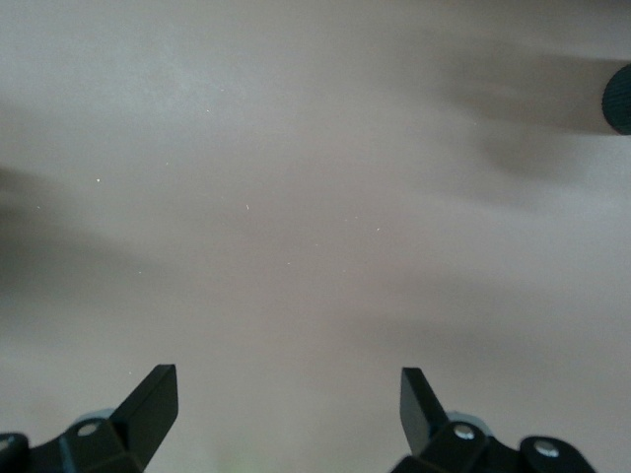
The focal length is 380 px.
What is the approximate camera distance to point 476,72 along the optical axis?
0.509 m

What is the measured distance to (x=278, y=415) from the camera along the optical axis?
61.3 cm

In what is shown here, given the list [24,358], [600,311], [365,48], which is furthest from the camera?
[24,358]

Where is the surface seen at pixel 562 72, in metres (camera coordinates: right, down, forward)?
(0.327, -0.222, 0.505)

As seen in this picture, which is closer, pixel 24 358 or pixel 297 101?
pixel 297 101

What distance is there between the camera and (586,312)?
1.856 feet

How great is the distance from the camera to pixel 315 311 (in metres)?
0.579

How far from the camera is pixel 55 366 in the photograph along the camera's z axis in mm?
609

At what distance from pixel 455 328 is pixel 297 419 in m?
0.289

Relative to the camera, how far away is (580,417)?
597 millimetres

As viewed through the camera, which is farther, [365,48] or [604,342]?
[604,342]

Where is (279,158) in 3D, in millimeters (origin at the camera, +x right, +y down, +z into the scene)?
(-54, -113, 538)

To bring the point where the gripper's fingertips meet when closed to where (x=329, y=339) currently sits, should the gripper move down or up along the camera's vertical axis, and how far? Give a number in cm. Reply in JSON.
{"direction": "down", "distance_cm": 9.6}

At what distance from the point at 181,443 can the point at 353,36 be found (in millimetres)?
681

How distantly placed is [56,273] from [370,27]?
1.910 ft

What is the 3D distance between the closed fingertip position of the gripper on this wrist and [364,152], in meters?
0.418

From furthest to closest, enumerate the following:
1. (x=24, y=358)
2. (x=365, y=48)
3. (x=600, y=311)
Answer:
(x=24, y=358) → (x=600, y=311) → (x=365, y=48)

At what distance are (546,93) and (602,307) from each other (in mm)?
326

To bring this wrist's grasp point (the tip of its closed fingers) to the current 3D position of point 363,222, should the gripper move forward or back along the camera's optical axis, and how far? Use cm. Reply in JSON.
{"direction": "forward", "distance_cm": 38.8}

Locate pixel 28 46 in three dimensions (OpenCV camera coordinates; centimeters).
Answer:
(-39.8, -26.3, 52.0)

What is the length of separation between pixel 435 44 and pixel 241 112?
277 millimetres

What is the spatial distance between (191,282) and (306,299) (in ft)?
0.573

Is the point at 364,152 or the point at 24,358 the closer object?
the point at 364,152

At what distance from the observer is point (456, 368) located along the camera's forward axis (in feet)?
1.931

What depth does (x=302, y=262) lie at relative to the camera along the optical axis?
1.854 feet

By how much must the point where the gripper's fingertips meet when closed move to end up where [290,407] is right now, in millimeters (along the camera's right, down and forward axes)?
(-34, 212, 446)

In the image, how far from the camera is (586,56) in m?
0.501
